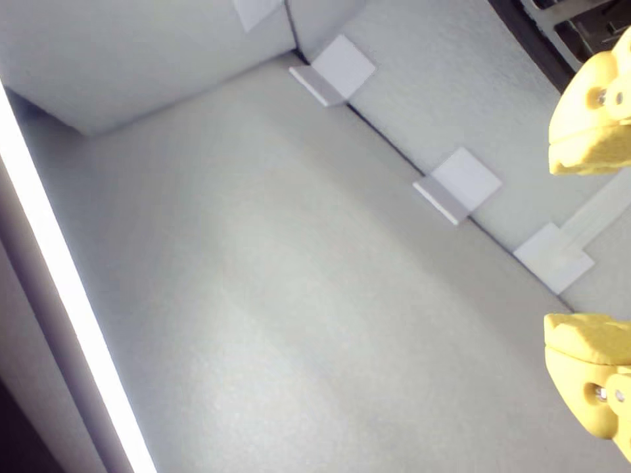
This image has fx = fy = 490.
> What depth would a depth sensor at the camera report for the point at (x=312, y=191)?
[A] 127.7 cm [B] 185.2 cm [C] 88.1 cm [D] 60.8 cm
D
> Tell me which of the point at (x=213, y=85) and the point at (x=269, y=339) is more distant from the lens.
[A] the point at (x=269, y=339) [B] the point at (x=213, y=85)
B
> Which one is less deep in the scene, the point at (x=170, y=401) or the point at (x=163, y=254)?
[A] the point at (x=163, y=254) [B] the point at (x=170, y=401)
B
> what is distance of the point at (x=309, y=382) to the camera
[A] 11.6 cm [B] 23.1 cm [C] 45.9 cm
C
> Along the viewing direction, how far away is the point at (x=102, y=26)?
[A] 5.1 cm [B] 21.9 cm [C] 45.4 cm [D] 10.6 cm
C
